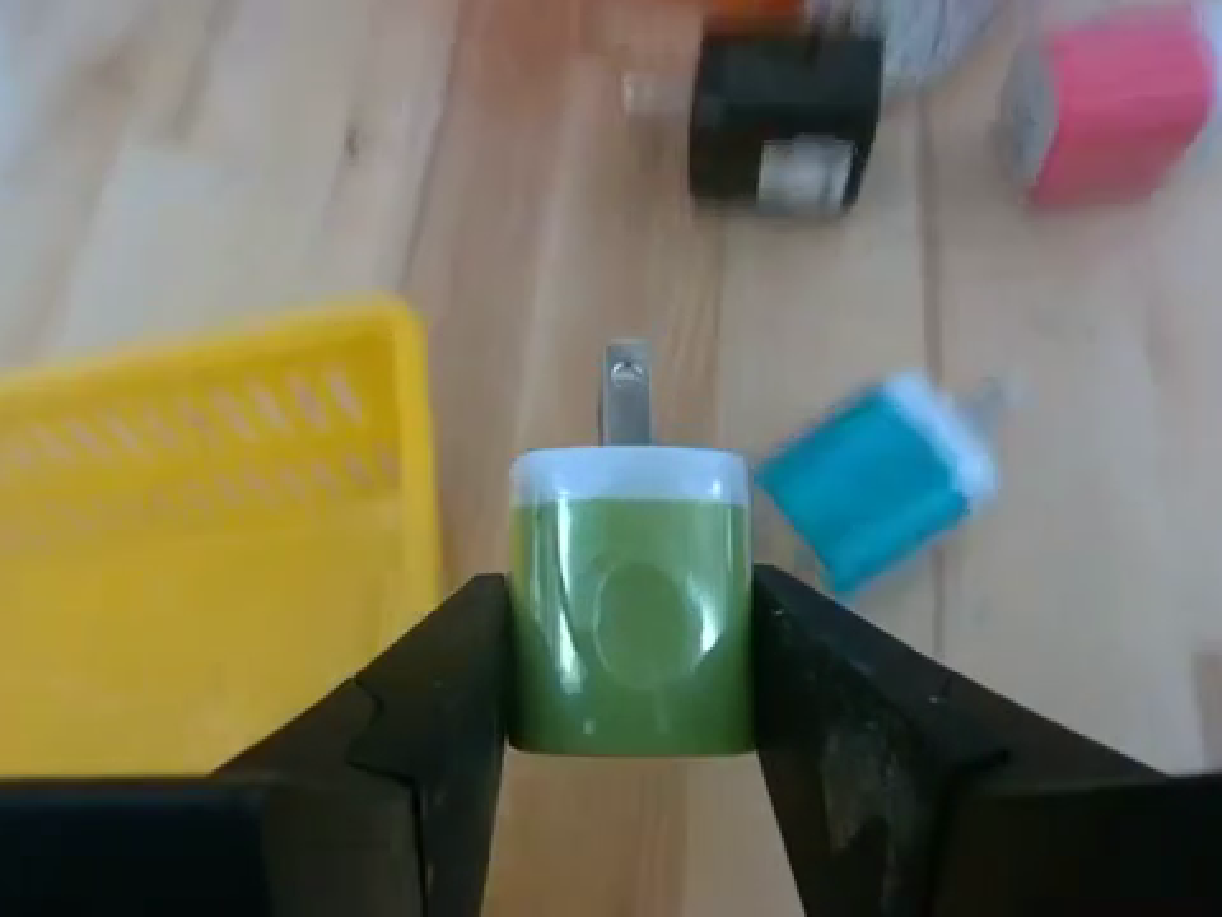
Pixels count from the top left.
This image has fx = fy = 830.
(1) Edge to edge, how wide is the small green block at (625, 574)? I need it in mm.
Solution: 27 mm
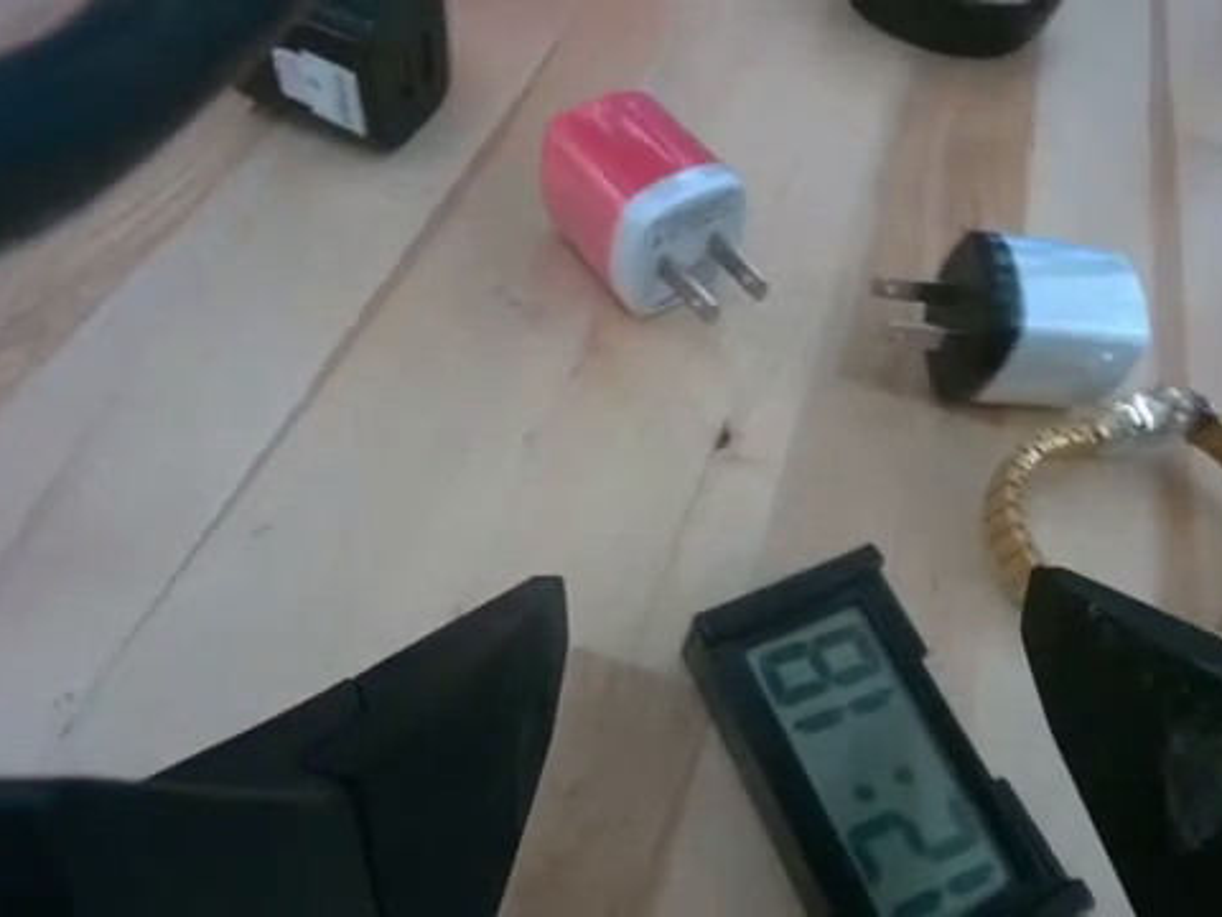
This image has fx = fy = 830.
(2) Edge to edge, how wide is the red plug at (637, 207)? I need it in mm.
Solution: 45 mm
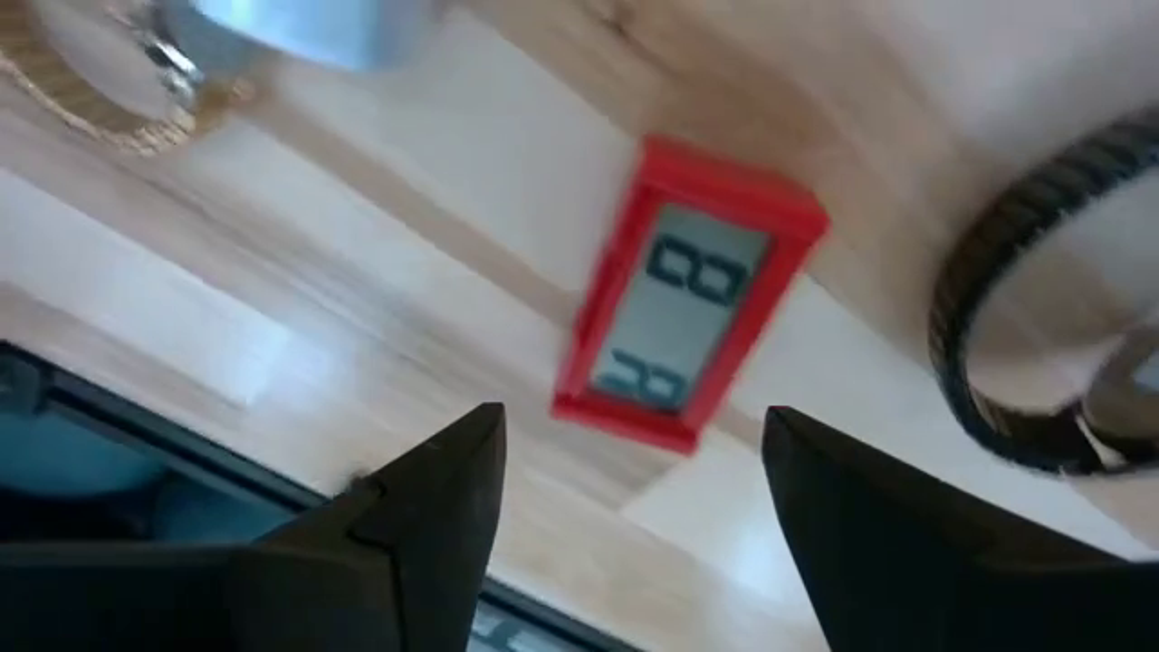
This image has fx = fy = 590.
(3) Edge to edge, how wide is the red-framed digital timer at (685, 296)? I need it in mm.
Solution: 35 mm
